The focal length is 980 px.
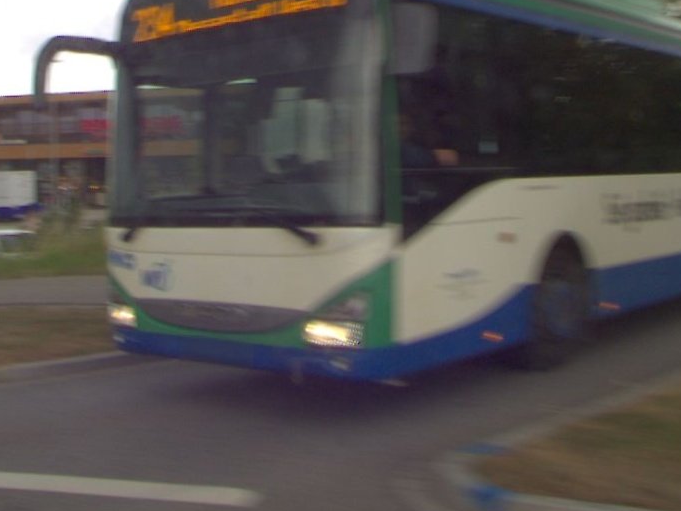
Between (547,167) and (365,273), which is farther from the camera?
(547,167)

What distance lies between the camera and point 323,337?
6.18m

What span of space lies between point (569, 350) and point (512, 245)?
131 centimetres

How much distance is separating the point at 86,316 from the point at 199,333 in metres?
4.48

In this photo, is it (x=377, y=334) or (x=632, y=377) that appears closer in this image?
(x=377, y=334)

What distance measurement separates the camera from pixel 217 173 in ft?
27.0

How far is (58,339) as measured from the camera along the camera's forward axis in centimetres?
936

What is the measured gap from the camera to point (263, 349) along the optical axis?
641cm

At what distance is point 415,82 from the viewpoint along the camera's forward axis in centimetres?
613

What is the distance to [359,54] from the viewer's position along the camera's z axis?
6074 millimetres

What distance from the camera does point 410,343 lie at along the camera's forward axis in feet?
20.4

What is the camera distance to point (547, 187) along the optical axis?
25.1ft

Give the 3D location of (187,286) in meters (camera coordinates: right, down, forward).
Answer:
(-1.08, 0.21, 6.84)

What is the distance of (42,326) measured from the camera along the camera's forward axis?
10343mm

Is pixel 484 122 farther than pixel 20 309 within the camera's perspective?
No

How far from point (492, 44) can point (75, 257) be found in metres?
10.9

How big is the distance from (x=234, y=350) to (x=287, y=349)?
44 cm

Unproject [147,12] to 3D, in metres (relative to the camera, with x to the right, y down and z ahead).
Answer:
(-1.44, -1.74, 7.13)

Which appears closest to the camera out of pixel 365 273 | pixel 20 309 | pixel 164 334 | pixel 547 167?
pixel 365 273

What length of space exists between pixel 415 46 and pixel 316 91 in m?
3.22

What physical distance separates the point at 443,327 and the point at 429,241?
1.82 ft

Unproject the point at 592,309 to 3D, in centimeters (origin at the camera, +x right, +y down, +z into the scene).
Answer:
(207, 42, 857)

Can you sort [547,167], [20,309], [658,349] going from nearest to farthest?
1. [547,167]
2. [658,349]
3. [20,309]
